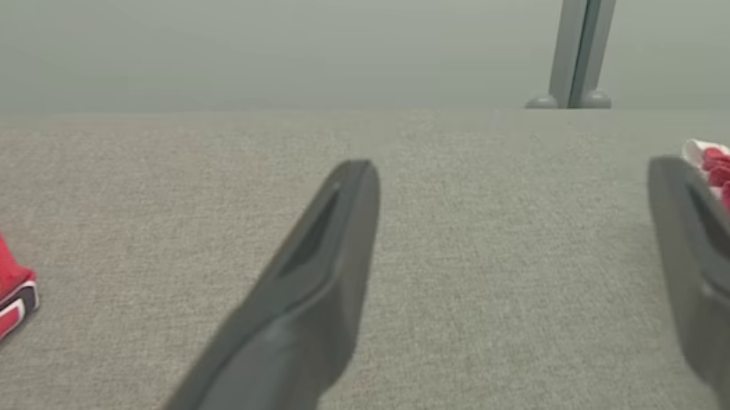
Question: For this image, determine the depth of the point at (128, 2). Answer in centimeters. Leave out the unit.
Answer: 69.0

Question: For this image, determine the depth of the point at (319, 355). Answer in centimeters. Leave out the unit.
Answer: 8.6

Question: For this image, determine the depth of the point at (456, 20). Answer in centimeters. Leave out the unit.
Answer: 71.9

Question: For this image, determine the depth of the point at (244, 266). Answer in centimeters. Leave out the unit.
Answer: 32.3

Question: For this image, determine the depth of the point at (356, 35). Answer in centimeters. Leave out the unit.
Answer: 72.4

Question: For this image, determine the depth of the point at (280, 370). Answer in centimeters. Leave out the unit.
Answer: 7.8

